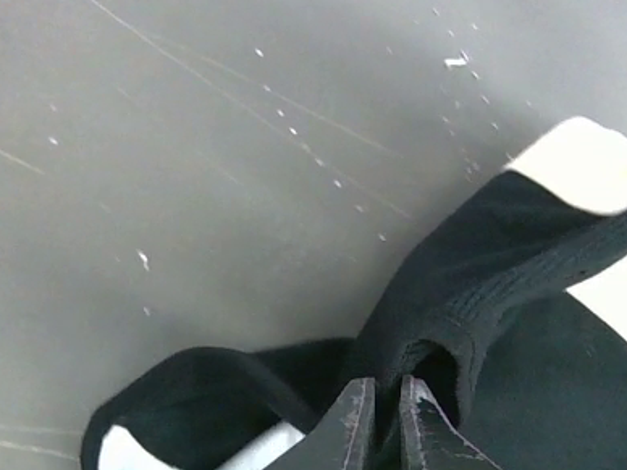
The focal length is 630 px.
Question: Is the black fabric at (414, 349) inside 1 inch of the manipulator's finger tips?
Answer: yes

